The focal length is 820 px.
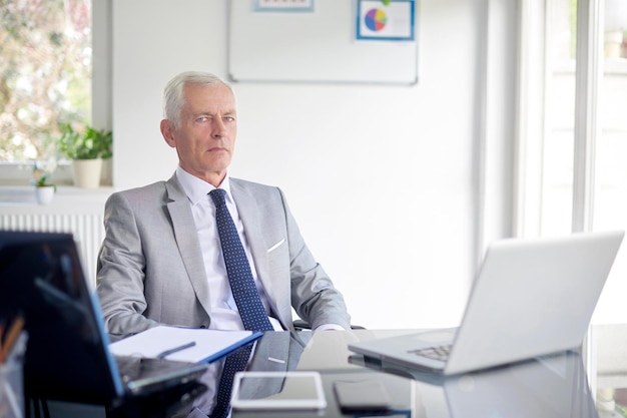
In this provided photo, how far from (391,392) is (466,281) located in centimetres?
286

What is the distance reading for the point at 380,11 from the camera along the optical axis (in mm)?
3996

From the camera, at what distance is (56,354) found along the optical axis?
121 cm

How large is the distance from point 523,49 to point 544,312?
8.74 ft

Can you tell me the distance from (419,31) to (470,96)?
417 mm

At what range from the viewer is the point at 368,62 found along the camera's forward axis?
158 inches

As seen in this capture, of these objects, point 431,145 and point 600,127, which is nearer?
point 600,127

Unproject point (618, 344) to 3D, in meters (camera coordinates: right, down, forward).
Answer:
(0.67, 0.30, 1.80)

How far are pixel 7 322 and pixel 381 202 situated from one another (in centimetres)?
303

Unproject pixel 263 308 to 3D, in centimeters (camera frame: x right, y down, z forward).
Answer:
(-14, 28, 231)

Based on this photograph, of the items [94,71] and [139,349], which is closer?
[139,349]

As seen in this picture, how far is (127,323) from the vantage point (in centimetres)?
196

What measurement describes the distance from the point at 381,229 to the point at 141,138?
127 cm

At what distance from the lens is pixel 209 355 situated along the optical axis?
1.57 metres

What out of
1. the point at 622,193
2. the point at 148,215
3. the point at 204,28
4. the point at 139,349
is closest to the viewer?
the point at 139,349

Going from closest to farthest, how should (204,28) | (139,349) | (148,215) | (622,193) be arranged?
(139,349) → (148,215) → (622,193) → (204,28)

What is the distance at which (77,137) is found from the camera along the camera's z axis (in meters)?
4.13

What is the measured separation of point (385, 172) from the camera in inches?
161

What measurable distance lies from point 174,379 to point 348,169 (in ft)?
9.13

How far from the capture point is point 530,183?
3979mm

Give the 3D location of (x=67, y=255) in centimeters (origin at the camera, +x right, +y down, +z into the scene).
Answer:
(-33, 6, 109)

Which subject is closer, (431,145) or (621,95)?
(621,95)

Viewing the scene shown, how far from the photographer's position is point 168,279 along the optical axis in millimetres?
2273
